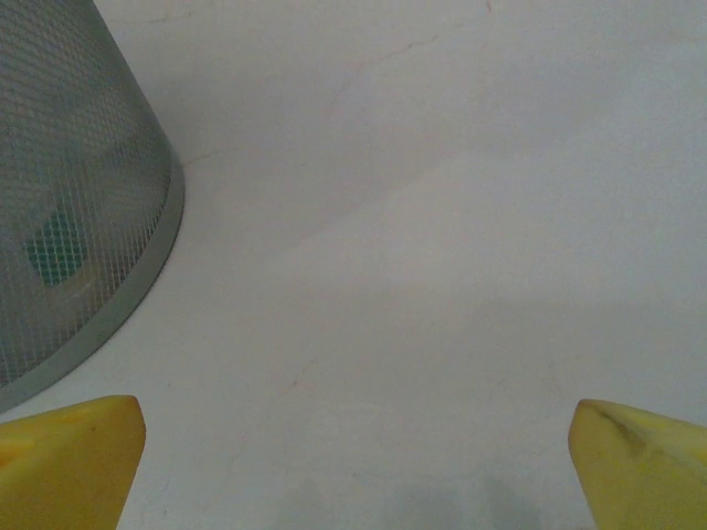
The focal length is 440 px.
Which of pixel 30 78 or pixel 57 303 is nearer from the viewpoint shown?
pixel 30 78

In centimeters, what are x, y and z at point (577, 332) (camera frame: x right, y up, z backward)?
(9.2, -2.8, -17.6)

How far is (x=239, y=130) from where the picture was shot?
268 mm

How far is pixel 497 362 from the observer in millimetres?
174

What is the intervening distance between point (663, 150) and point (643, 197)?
35 millimetres

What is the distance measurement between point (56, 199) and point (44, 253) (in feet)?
0.071

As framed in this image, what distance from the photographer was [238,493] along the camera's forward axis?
16.2cm

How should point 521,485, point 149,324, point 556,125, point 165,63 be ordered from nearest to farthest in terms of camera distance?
point 521,485, point 149,324, point 556,125, point 165,63

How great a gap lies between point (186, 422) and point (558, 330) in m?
0.158

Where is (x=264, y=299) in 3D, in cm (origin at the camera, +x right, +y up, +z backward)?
(-4.1, -1.6, -20.4)

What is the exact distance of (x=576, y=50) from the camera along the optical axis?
268 millimetres

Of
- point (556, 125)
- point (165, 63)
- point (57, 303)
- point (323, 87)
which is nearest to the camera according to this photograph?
point (57, 303)

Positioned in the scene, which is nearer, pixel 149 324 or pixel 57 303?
pixel 57 303

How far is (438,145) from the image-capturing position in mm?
241

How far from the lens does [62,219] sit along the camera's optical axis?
172 millimetres

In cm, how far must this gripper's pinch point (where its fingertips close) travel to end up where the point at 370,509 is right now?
8.0

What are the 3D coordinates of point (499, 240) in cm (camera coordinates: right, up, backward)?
(7.0, 1.2, -20.4)

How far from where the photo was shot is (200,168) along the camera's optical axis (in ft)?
0.838

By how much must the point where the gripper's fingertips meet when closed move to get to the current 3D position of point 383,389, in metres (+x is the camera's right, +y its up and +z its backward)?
(0.012, -0.017, -0.081)

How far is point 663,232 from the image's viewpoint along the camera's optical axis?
0.194 meters

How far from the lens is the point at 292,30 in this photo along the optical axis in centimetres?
31.9

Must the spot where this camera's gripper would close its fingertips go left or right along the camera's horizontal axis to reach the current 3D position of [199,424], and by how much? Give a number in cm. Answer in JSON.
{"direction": "left", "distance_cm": 6.4}

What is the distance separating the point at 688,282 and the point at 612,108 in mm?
110

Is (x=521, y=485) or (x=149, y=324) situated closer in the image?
(x=521, y=485)

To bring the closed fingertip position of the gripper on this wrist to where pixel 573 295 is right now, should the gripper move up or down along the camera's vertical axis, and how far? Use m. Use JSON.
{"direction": "up", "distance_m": 0.021}

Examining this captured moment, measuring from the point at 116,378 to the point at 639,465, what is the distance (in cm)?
19.5

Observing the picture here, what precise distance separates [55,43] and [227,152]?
0.105 meters
